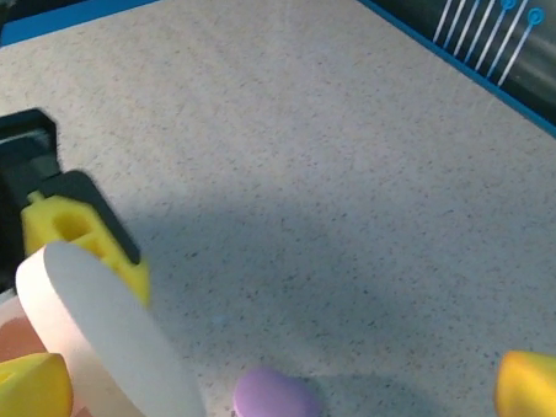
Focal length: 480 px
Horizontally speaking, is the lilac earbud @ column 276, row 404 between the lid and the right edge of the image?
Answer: Yes
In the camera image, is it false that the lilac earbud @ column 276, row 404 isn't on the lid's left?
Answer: No
